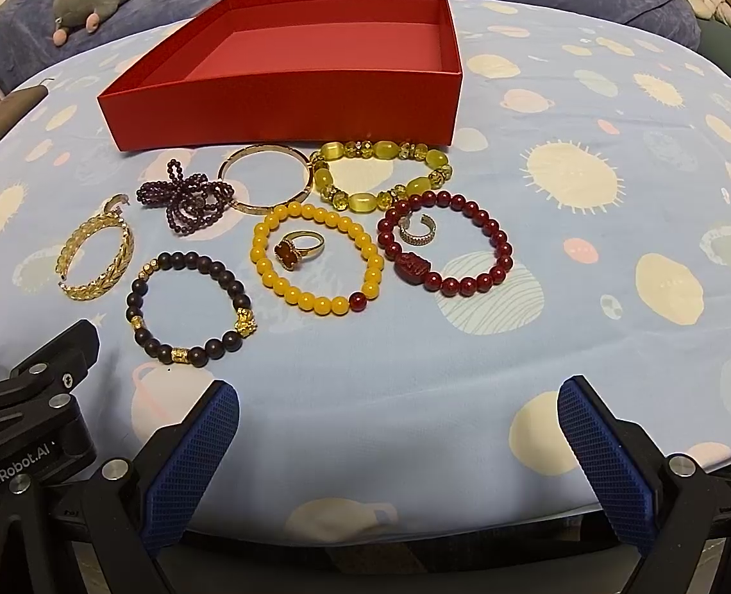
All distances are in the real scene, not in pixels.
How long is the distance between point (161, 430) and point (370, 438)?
0.249 ft

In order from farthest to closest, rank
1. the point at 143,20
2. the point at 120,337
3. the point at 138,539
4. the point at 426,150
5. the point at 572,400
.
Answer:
the point at 143,20 > the point at 426,150 > the point at 120,337 > the point at 572,400 > the point at 138,539

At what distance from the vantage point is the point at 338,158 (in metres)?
0.227

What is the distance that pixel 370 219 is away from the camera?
19.8 cm

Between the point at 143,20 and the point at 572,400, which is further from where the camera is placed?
the point at 143,20

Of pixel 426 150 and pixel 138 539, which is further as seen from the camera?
pixel 426 150

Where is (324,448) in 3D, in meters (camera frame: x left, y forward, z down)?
(0.015, 0.137, 0.055)

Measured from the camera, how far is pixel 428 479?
0.129 metres

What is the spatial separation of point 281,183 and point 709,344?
0.813 feet

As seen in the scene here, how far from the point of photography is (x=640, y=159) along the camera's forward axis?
0.221 metres

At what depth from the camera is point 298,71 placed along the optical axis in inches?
7.46

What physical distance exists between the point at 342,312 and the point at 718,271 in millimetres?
218

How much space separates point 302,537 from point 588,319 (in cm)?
14.8

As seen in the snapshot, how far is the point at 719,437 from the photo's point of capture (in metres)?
0.118

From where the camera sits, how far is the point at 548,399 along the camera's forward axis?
14.1 cm

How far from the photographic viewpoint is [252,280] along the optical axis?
0.178m

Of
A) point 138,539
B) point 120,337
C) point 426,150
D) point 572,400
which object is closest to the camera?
point 138,539

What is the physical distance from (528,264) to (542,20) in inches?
16.45

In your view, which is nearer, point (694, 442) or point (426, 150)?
point (694, 442)

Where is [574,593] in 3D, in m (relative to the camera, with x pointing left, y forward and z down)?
(-0.072, 0.100, 0.110)

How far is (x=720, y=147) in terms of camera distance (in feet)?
0.776

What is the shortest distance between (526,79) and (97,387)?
0.363 metres

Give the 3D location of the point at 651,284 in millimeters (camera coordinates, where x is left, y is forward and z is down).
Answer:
(-146, 165, -4)
